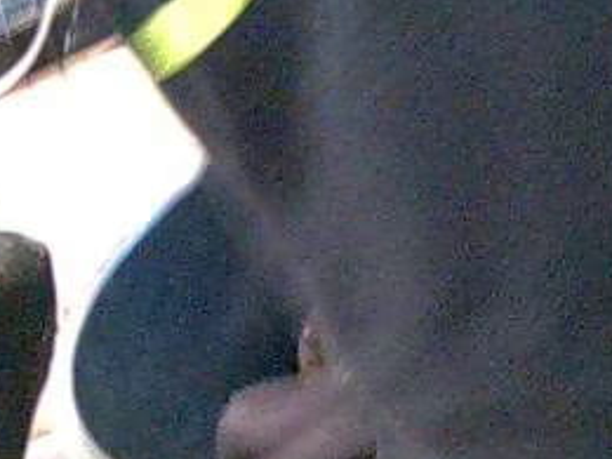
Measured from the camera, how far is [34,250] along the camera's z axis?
9.2 cm

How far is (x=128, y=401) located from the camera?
38.5cm

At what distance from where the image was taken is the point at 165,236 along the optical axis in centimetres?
42.1

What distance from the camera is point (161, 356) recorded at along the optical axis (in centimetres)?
41.1

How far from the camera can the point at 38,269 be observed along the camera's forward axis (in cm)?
9.2

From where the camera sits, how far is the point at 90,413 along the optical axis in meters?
0.356

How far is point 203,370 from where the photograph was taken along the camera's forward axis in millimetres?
430

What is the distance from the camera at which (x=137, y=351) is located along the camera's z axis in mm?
401
